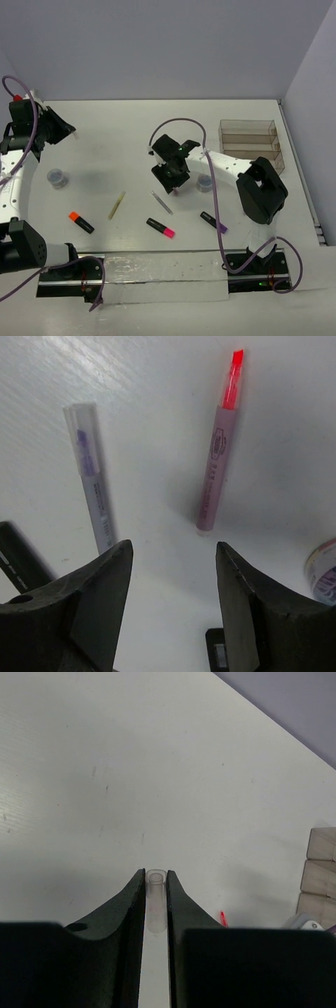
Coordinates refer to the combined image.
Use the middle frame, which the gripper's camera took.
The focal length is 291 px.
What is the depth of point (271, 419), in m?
0.152
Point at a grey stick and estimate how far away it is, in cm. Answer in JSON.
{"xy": [90, 475], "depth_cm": 17.5}
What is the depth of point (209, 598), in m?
0.230
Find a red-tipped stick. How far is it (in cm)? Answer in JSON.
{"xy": [220, 454], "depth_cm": 16.2}
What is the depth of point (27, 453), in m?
0.172
